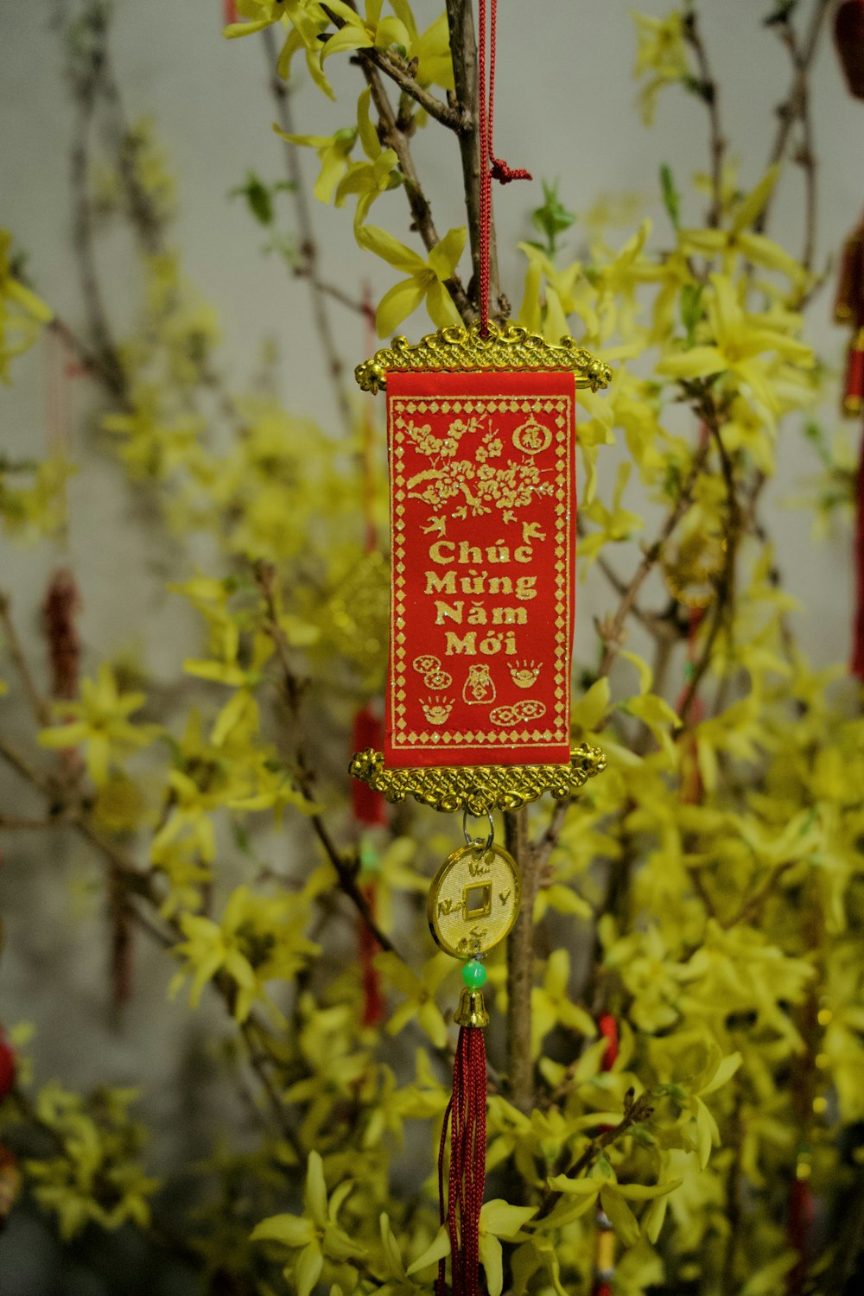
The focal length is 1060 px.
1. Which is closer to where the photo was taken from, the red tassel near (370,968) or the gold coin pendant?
The gold coin pendant.
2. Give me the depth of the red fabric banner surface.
21.0cm.
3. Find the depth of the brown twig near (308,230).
35.2cm.
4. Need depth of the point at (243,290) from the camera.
35.9cm.
